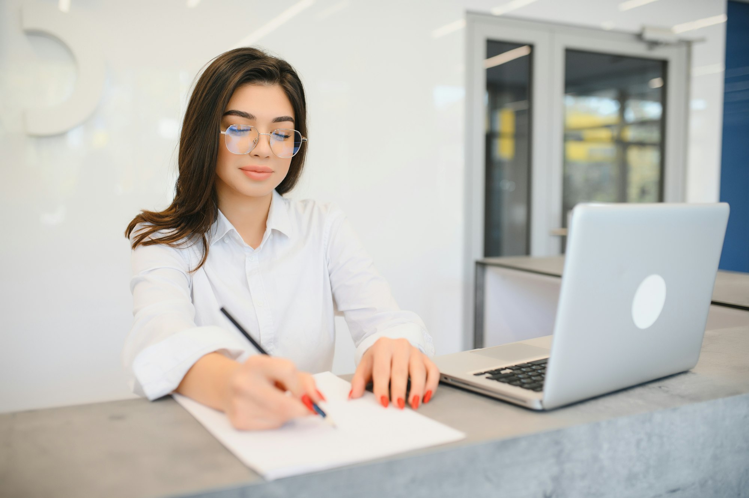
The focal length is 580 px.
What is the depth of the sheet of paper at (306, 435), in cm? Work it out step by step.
Edges: (173, 395), (463, 435)
Real size ≈ 35.1 cm
Apparent size = sqrt((463 - 173)^2 + (435 - 395)^2) = 293 px
Depth = focal length * real size / apparent size = 580 * 35.1 / 293 = 69.5 cm
